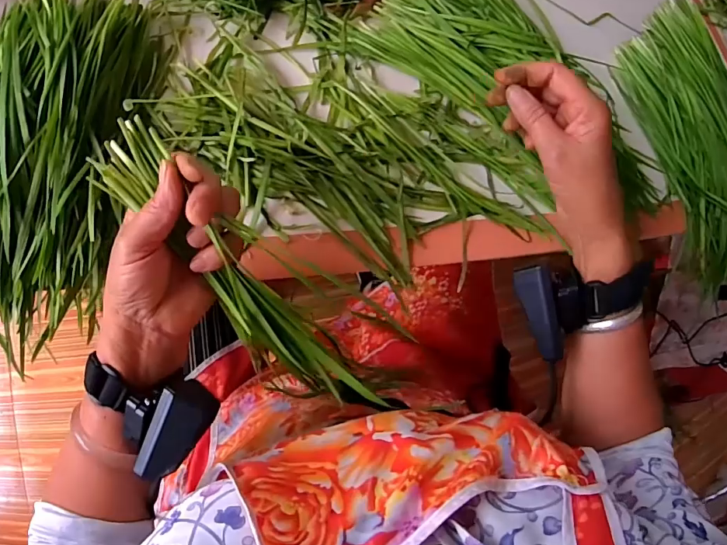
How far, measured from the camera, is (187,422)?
10.12 inches

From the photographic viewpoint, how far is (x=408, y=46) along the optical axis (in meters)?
0.417

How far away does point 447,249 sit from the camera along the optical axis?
40.3 centimetres

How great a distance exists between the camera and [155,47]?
0.385 m

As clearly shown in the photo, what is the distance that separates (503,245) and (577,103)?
0.510 feet

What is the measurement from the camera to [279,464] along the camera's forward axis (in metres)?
0.274

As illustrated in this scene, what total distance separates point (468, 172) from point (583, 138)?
0.483 ft

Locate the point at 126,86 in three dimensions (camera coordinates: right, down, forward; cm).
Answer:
(-20.2, -16.4, 35.5)

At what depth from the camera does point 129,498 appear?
0.270 metres

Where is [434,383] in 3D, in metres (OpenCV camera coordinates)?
(0.072, 0.106, 0.448)

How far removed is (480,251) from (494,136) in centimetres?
11.5

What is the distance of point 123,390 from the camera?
267mm

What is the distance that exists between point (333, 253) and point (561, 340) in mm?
191

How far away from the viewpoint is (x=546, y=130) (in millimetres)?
292

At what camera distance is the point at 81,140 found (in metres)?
0.321

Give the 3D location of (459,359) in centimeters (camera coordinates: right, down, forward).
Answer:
(12.4, 10.9, 58.5)

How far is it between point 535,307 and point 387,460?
150 millimetres
